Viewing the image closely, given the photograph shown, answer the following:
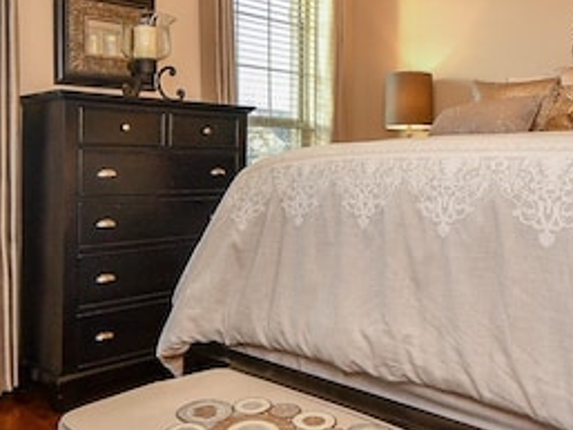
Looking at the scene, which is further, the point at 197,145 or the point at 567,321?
the point at 197,145

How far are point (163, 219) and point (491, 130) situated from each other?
1.48m

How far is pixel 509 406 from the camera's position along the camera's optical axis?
4.18 ft

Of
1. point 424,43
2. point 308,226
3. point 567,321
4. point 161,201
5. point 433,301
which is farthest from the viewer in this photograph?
point 424,43

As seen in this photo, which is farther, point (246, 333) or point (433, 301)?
point (246, 333)

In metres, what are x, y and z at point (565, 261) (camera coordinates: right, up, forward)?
(0.53, -0.09, 1.22)

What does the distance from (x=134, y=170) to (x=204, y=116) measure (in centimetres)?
43

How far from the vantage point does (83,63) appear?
9.81 ft

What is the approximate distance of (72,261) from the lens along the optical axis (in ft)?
8.27

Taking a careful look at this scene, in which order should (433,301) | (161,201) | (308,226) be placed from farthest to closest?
1. (161,201)
2. (308,226)
3. (433,301)

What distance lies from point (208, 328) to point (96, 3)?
189 centimetres

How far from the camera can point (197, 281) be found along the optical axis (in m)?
1.92

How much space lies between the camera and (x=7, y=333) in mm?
2652

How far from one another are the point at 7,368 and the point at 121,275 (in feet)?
1.90

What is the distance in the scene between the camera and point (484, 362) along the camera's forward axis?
1307 millimetres

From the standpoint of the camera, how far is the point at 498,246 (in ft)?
4.33

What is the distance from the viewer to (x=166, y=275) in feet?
9.25

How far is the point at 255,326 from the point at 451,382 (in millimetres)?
604

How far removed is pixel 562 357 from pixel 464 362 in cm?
20

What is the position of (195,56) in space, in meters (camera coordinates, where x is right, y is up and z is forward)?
(-0.50, 0.88, 3.49)

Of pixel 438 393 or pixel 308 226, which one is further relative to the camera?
pixel 308 226

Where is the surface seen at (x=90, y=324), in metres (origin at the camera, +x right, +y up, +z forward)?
(-0.78, -0.42, 2.60)

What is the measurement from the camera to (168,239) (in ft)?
9.25
